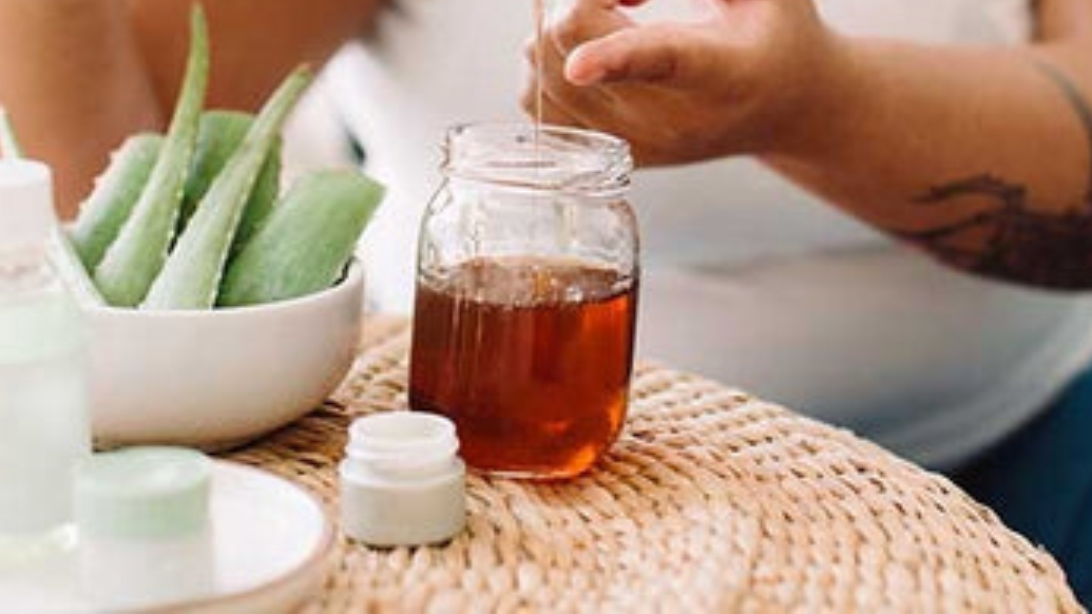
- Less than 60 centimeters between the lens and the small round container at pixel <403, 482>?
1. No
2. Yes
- 1
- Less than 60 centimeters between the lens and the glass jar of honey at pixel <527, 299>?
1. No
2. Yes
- 1
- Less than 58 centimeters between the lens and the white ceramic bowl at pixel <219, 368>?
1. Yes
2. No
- 2
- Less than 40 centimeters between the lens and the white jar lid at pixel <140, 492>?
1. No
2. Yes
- 1
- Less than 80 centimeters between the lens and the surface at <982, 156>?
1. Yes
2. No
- 2
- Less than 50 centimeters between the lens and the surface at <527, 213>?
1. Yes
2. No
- 2
